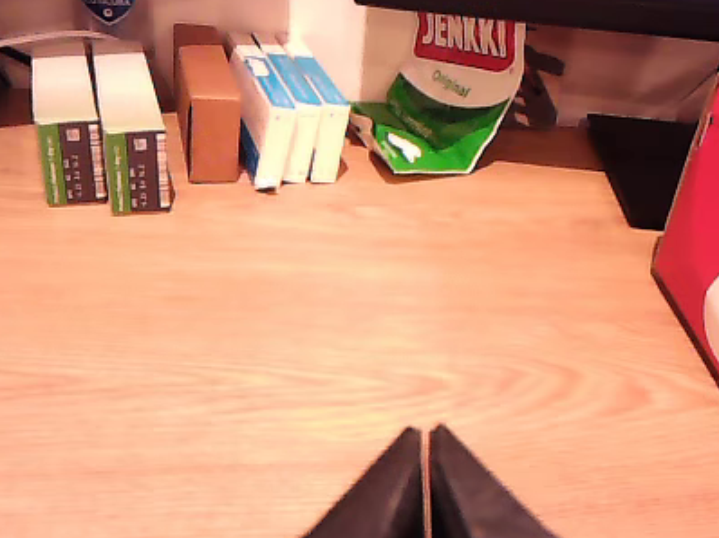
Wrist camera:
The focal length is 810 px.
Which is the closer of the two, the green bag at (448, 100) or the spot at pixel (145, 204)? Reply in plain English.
The spot at pixel (145, 204) is closer to the camera.
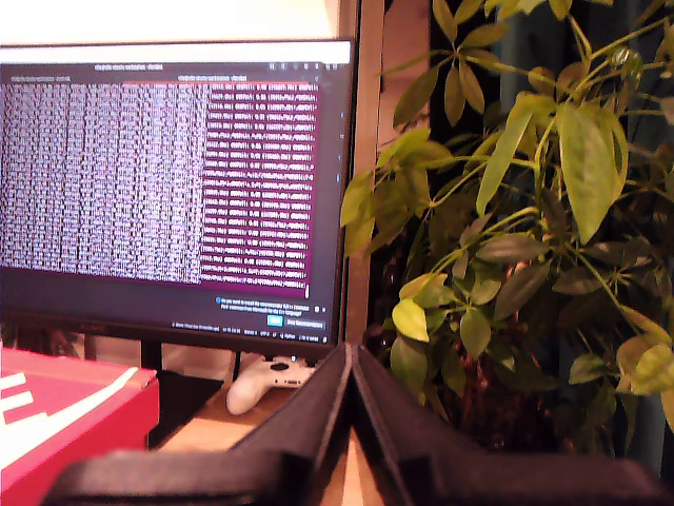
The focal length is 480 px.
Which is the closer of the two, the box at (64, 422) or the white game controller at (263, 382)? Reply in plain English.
The box is closer to the camera.
